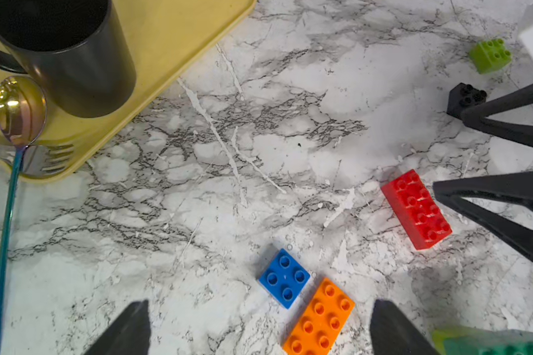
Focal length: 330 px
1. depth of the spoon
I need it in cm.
26.7
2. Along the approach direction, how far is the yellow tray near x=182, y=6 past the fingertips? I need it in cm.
31.9
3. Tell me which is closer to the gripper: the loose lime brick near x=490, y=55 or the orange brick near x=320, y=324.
orange brick
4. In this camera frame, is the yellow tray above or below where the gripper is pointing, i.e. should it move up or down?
up
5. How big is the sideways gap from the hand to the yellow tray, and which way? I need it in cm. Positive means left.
+8.0
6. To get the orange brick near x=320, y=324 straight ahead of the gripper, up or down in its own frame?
down
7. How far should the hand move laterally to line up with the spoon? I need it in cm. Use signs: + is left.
+19.1
